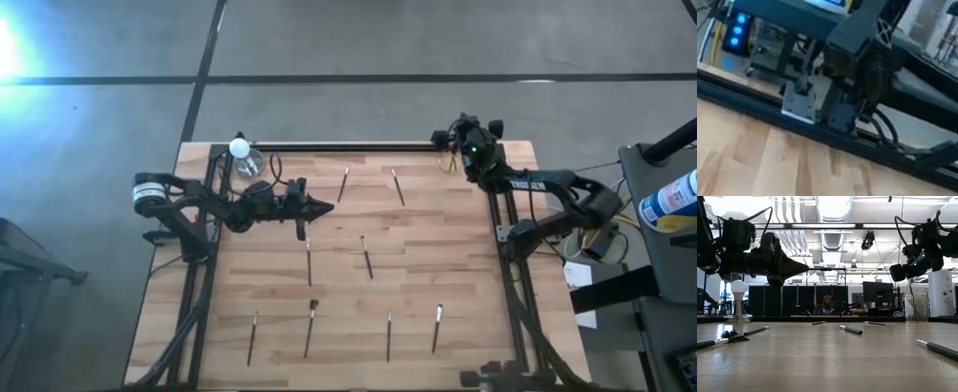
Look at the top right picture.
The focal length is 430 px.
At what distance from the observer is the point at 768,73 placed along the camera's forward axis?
3.51 metres

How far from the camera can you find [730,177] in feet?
1.38

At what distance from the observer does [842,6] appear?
0.92m

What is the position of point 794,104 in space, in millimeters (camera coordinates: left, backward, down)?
(50, -644, 11)

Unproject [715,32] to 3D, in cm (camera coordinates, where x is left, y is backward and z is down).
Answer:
(27.5, -104.3, -15.8)

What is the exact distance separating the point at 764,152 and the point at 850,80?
172 millimetres

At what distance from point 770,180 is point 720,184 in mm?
66

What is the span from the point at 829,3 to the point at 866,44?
1.146ft

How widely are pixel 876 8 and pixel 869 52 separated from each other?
58mm

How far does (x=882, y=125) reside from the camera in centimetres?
73.6

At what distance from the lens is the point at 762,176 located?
45.2 cm

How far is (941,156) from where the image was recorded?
0.63 meters

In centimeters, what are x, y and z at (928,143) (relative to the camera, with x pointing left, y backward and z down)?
(-16.8, -75.8, 7.9)

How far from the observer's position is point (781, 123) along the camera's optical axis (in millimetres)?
604

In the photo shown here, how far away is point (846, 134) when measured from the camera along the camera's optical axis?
0.63 metres

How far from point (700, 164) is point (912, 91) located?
60.8 centimetres

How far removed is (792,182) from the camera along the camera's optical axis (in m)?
0.47
